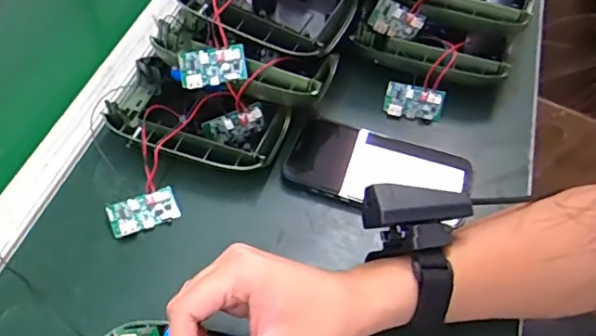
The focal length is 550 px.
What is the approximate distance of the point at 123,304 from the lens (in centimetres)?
42.5

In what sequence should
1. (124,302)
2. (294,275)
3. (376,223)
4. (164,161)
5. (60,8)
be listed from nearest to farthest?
(294,275)
(376,223)
(124,302)
(164,161)
(60,8)

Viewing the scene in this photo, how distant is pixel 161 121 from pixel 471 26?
0.309m

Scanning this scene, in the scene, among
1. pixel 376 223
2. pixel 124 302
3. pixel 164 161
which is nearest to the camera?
pixel 376 223

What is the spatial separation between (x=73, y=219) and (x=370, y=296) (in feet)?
0.875

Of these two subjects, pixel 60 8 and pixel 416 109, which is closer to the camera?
pixel 416 109

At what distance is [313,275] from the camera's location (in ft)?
1.109

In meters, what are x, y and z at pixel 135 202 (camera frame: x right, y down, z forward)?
(-0.137, 0.029, 0.466)

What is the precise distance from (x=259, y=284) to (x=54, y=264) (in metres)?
0.214

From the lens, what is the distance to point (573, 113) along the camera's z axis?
2.542 feet

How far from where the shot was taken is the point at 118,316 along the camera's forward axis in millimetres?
418

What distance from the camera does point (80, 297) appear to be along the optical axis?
0.428 metres

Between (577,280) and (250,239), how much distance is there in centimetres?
25.1

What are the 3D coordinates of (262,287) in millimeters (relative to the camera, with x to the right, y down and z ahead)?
(-21, 68, 317)

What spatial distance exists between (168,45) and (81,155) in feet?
0.405

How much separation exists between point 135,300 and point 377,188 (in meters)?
0.208

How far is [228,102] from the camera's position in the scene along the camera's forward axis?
1.585 feet

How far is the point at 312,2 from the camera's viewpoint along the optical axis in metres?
0.513

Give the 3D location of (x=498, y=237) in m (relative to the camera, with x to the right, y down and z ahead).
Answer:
(0.140, 0.048, 0.386)

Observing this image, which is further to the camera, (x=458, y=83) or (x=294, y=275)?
(x=458, y=83)

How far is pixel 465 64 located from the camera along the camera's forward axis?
0.528 metres

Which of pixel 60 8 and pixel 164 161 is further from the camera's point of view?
pixel 60 8

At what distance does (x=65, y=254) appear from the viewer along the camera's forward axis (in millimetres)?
448
